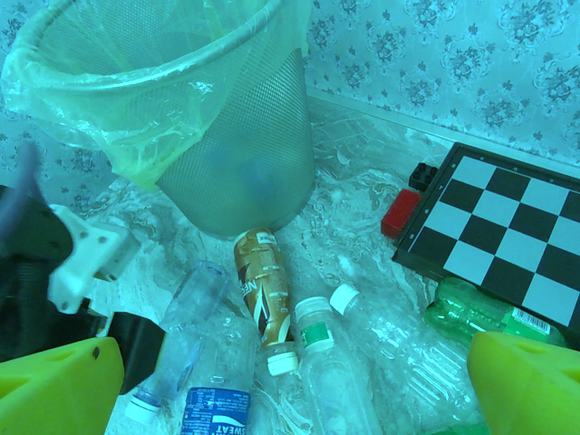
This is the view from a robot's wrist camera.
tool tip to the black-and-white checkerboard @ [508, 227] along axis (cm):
28.0
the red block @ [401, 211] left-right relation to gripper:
right
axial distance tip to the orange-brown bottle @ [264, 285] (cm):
25.7
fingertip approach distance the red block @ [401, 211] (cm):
33.2
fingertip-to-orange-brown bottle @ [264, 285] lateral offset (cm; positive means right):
-3.0
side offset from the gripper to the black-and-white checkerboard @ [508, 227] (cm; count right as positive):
+24.2
